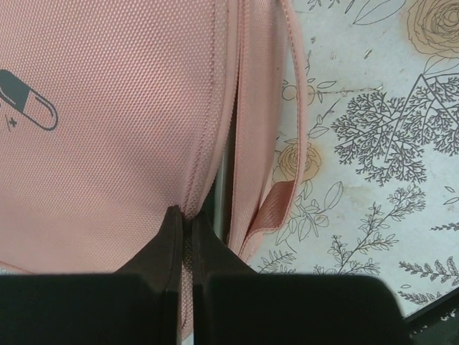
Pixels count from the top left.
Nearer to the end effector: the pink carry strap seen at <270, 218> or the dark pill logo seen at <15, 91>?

the pink carry strap

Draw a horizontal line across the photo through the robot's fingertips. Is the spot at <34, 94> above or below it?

above

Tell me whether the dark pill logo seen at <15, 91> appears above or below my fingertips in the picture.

above

